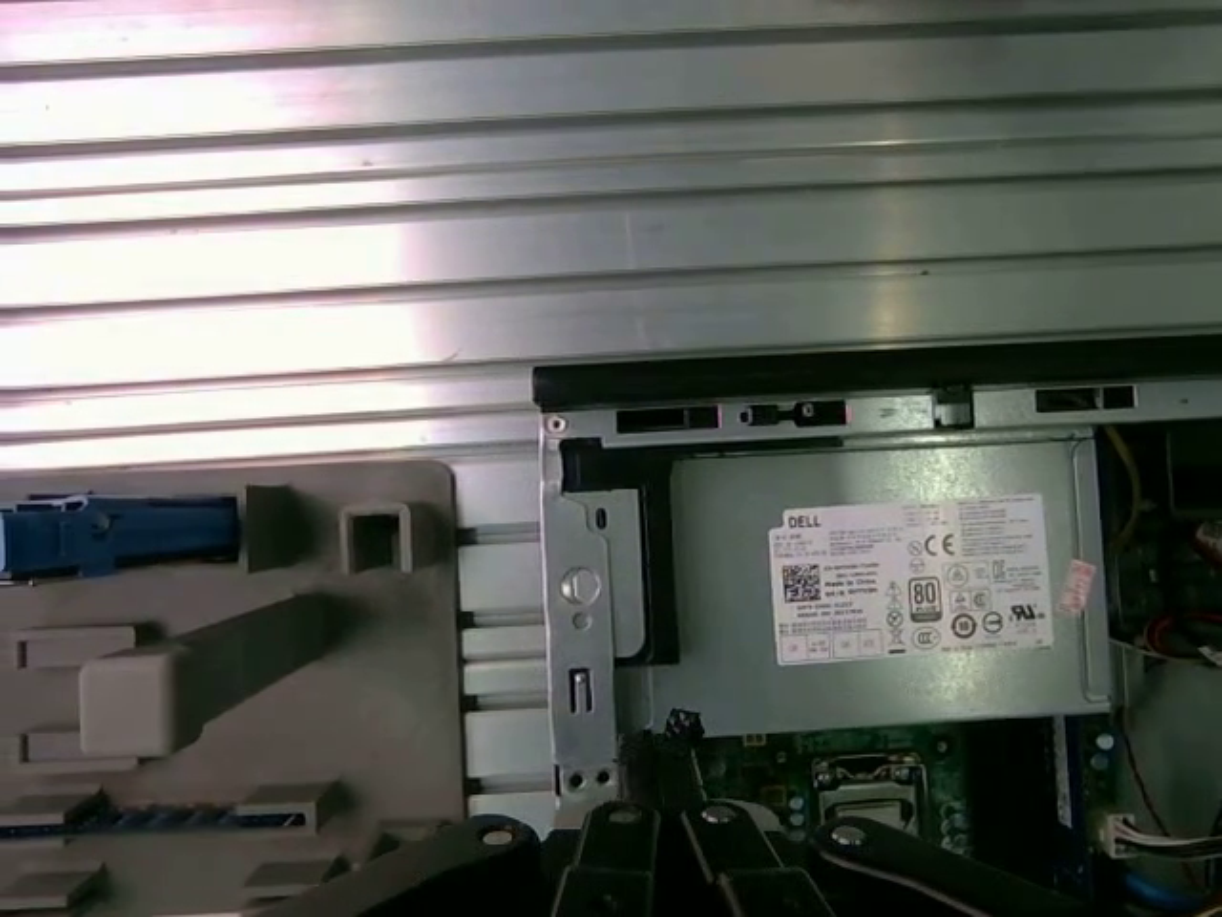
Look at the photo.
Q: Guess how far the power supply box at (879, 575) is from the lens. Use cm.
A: The camera is 20.7 cm from the power supply box at (879, 575).
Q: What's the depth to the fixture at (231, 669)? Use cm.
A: It's about 26.2 cm away.
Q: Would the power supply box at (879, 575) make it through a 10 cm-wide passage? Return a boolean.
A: True
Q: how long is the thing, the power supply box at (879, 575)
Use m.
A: Around 0.110 m long.
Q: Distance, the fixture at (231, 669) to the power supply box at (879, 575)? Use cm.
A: Around 21.8 cm.
